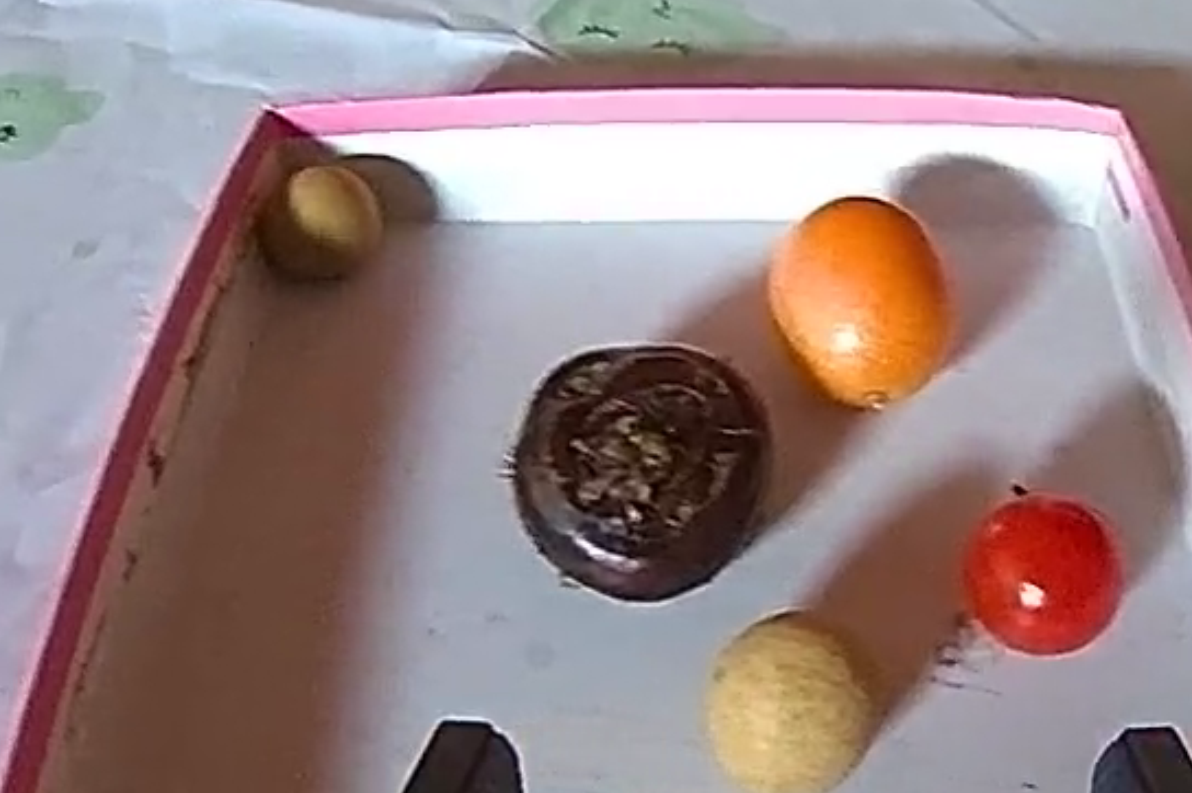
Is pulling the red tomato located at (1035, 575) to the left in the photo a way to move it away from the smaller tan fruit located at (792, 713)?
no

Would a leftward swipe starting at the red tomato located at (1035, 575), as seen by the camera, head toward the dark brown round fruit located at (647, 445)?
yes

